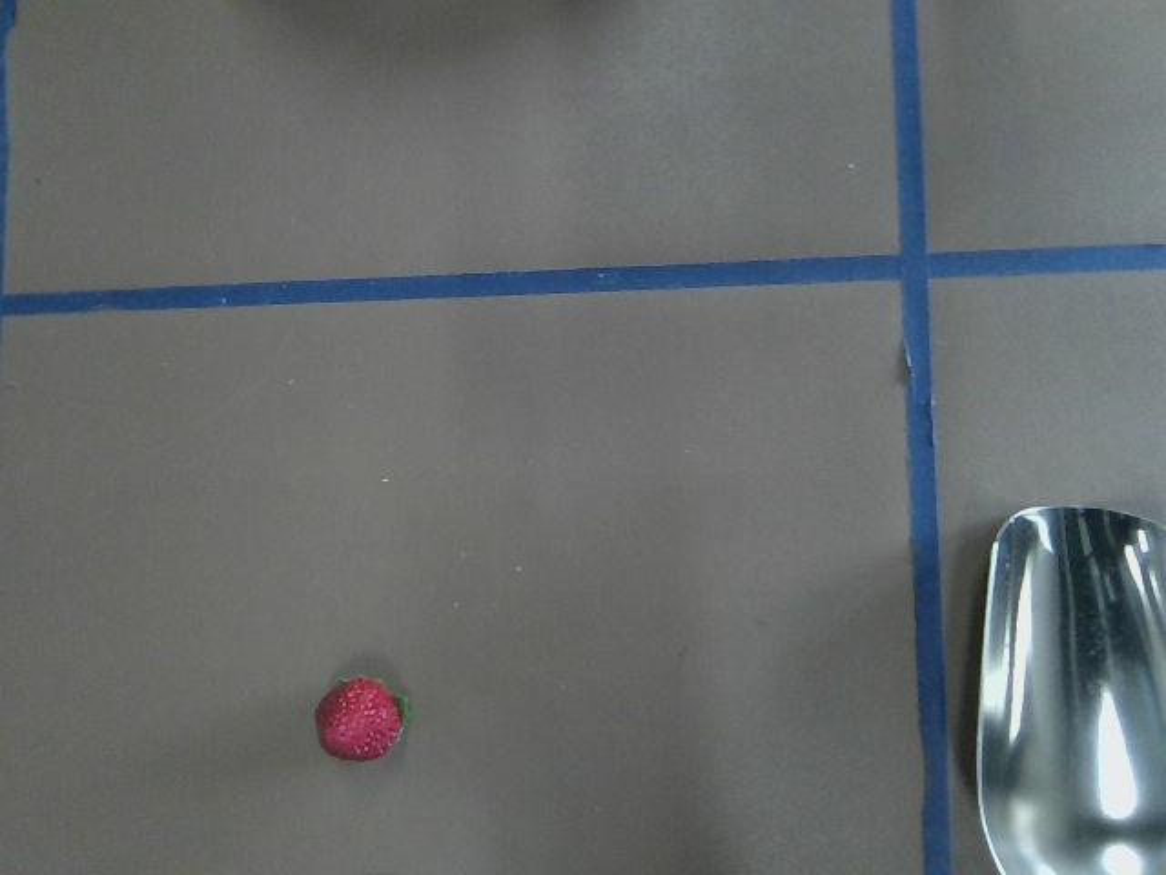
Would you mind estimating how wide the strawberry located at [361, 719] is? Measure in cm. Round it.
3 centimetres

